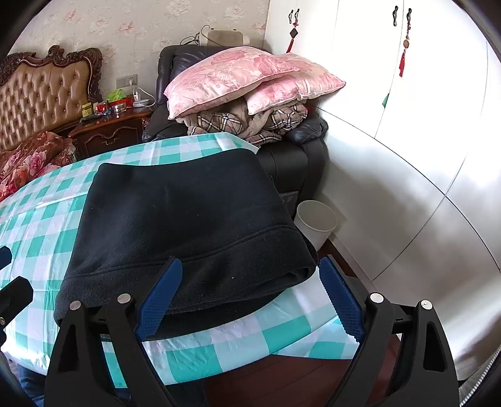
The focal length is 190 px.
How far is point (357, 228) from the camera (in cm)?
89.6
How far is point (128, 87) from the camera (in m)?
1.036
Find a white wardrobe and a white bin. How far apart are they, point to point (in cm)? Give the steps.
White wardrobe: pixel (407, 141), depth ≈ 54.9 cm
White bin: pixel (316, 222), depth ≈ 104.5 cm
Gap across the image ≈ 43.4 cm
Depth gap = 104.5 − 54.9 = 49.6 cm
Distance = √(gap across the image² + depth gap²) = √(43.4² + 49.6²) = 65.9 cm
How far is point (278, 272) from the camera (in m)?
0.158
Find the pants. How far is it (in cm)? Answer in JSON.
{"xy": [188, 219], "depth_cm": 21.4}
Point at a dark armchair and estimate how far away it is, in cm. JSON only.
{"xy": [294, 166], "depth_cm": 87.9}
